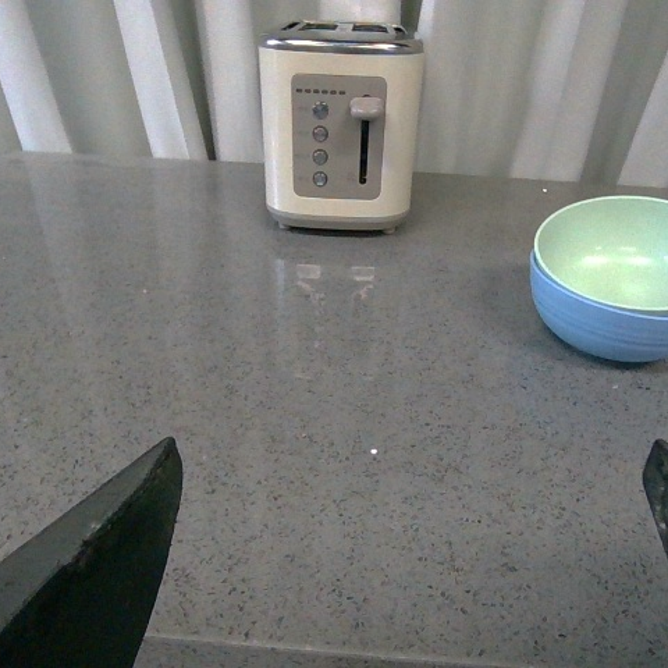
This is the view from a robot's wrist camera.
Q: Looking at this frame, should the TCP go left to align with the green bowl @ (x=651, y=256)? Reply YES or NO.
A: NO
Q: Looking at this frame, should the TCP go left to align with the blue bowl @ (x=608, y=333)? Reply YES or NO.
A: NO
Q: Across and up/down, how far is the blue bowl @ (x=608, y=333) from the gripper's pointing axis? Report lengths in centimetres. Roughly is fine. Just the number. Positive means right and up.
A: (15, -10)
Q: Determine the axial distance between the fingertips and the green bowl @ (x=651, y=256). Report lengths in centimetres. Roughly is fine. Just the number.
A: 33
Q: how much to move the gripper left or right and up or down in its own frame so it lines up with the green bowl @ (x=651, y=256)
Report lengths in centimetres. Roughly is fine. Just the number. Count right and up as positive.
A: (22, -9)
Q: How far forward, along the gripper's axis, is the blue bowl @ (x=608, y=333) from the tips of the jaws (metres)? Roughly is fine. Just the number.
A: 0.23
